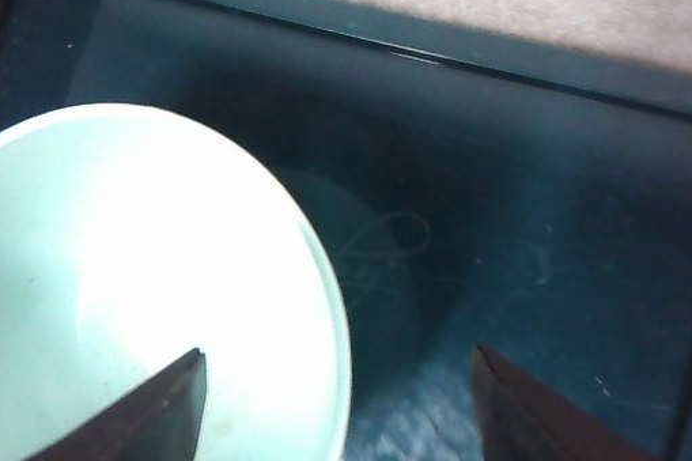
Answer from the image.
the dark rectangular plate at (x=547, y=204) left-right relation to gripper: right
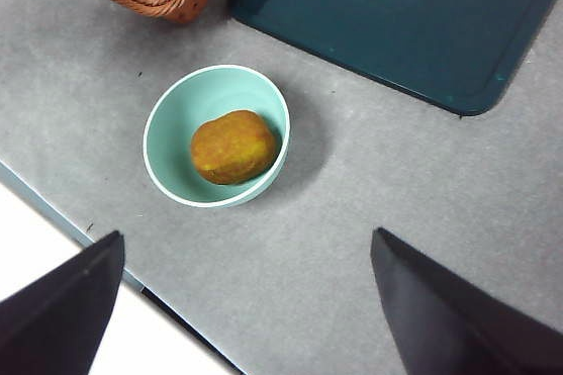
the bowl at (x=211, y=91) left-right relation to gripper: left
